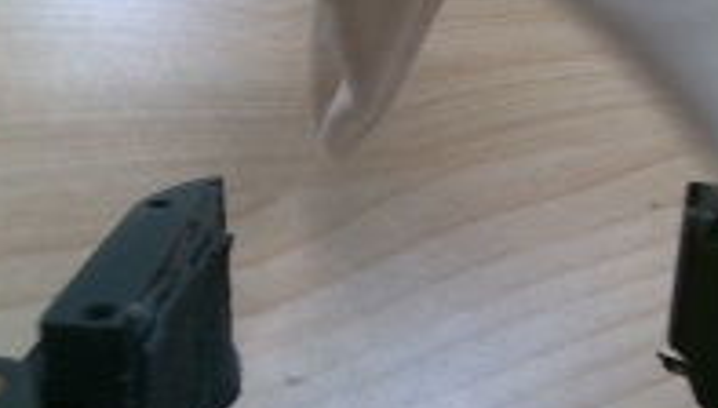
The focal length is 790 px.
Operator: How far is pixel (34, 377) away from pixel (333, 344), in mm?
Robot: Close to 68 millimetres.
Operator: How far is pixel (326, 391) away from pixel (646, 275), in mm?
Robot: Close to 76 millimetres.
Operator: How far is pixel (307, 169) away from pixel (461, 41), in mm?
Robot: Close to 60 millimetres.
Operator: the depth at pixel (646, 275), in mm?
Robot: 163 millimetres from the camera.
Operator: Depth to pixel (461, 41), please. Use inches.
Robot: Maybe 7.5 inches.
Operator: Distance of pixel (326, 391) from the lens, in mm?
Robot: Roughly 127 millimetres.
